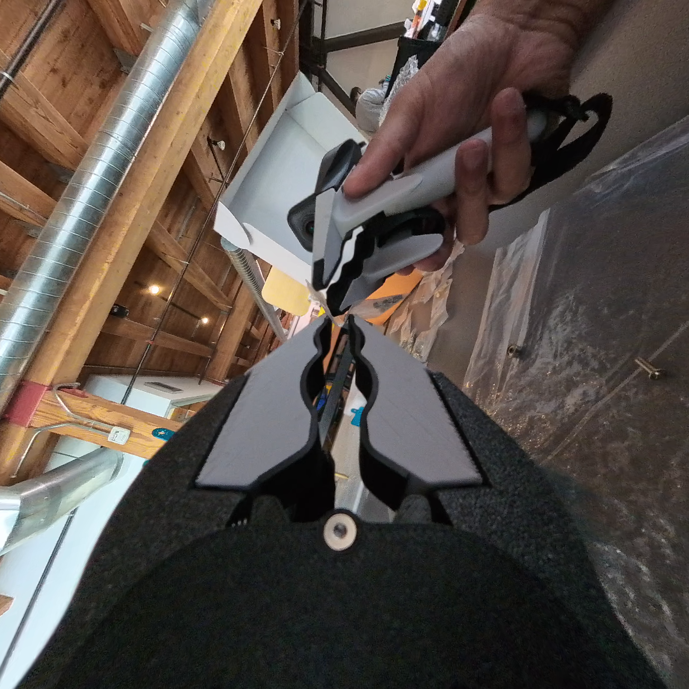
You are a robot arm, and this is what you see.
Is the spot at <257, 618> set back farther from the camera than the spot at <14, 382>? Write 1 for yes and 0 for no.
0

Depth of the spot at <153, 251> minus depth of the spot at <29, 365>?
174 cm, approximately.

the spot at <637, 406> vs the spot at <199, 24>, which is further away
That's the spot at <199, 24>.

Along the viewing direction, how far away is the spot at <204, 202>?
It's about 470 cm away.

What's the straight distance from the spot at <637, 406> over to the spot at <257, 618>?
It comes to 14 cm.

